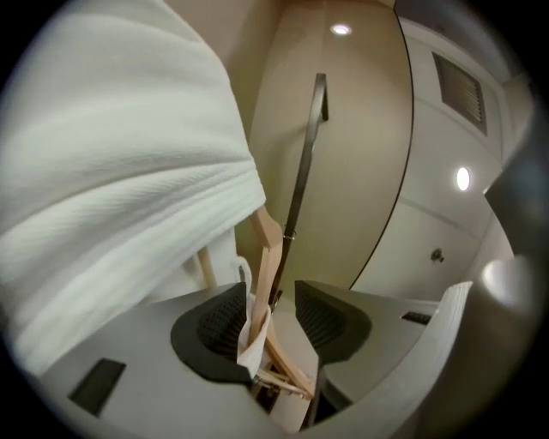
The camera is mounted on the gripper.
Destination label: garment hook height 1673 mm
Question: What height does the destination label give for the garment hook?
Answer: The label gives a garment hook height of 1673 mm.

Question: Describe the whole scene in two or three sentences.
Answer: A gripper with dark ridged fingertips is at a wooden hanger, with a large piece of white fabric filling the left side. Behind it are a beige panel and a long dark bar. Bright round lights and a vent grille can be seen toward the top and right.

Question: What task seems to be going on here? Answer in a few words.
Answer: Handling a garment on a hanger

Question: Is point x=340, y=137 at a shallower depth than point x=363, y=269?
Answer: Yes.

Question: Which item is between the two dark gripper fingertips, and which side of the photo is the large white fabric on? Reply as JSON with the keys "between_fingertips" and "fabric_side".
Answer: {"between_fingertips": "wooden hanger", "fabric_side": "left"}

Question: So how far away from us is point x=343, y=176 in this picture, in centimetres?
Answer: 38.0 centimetres.

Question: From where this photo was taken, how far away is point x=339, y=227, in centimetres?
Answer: 43.2 centimetres.

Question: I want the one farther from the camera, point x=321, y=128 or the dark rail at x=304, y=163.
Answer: Point x=321, y=128.

